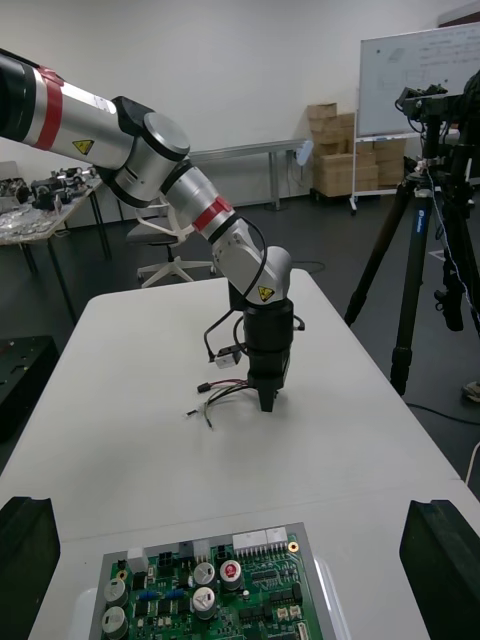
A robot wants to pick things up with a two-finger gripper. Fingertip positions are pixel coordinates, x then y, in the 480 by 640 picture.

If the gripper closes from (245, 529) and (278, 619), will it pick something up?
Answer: No

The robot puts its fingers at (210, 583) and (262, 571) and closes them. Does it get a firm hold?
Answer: No

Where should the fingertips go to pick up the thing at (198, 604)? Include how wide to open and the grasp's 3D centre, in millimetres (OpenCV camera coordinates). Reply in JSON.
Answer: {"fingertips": [[177, 602], [252, 566]], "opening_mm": 69, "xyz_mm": [-16, 225, 333]}

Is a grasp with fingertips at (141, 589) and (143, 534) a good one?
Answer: Yes

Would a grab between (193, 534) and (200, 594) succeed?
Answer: No

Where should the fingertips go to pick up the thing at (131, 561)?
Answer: [[138, 543], [139, 580]]

